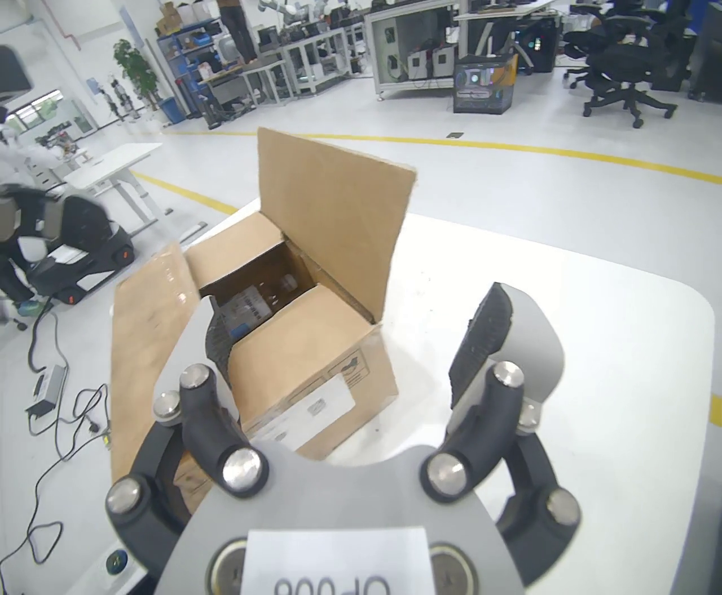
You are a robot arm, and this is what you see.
Q: Is point (259, 38) farther from the camera than the box at (308, 346)? Reply YES or NO.
A: YES
Q: Determine the distance from the box at (308, 346) to point (607, 328).
A: 38 cm
Q: Which has the larger depth value, point (607, 328) or point (342, 72)?
A: Point (342, 72)
Q: what depth is point (448, 65) at
A: 266 cm
Q: Now determine: point (510, 71) or point (396, 279), which is farther from the camera?
A: Point (510, 71)
Q: Checking: how far is point (342, 72) from point (448, 65)?
A: 246 cm
